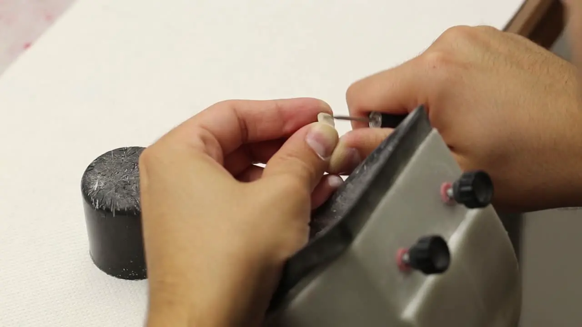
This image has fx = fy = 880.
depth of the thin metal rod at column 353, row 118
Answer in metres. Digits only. 0.544
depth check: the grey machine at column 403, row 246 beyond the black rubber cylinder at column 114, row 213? No.
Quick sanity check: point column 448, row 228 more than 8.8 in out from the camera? Yes.
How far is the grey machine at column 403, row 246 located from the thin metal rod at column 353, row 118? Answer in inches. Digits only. 6.4
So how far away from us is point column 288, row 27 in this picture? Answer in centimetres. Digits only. 70.0
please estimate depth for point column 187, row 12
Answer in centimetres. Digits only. 71.3
